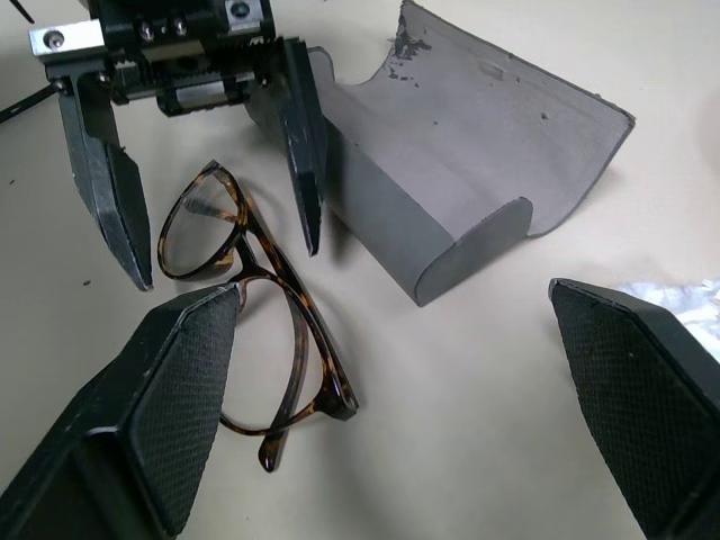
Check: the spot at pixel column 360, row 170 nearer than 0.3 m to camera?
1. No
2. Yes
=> 2.
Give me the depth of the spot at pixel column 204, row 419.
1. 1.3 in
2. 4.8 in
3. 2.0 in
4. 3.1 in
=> 4.
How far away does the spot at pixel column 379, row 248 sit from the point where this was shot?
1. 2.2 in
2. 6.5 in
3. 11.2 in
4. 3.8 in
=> 2.
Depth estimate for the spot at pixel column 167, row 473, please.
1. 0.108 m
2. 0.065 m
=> 2.
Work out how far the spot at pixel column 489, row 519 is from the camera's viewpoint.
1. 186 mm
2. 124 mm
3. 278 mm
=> 2.
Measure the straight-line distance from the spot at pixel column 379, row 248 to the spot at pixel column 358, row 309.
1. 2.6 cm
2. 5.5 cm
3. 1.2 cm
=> 1.
